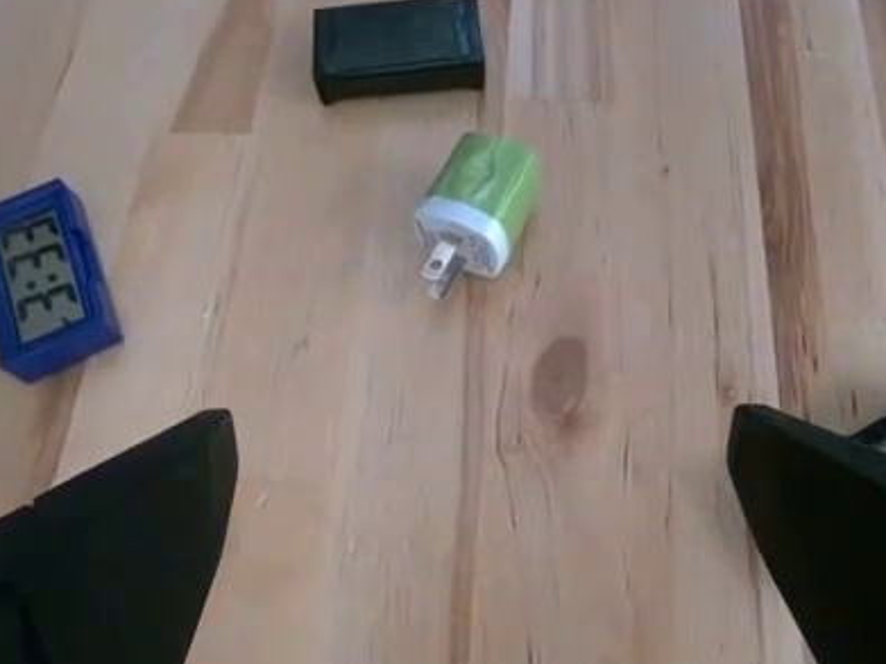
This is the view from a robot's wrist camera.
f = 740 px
L/R offset to the black block located at 397,46 from the tips? In centimeters, please. Answer: left 2.2 cm
Is the green-and-white plug located at 476,207 less than 6 cm from the gripper's fingertips? Yes or no? Answer: no
Estimate how much forward motion is left before the fingertips draw even with the black block located at 397,46. In centimeters, please. Answer: 18.7 cm
Using the camera on the wrist, should the hand be nudged up or down to point right at the black block located at 397,46? Answer: up
